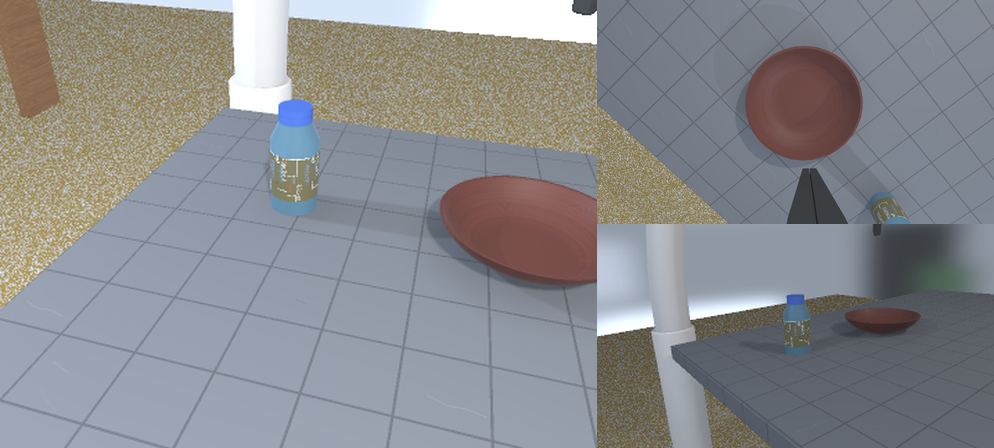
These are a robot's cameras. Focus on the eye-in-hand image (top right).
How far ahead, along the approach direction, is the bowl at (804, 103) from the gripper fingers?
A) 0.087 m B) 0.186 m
B
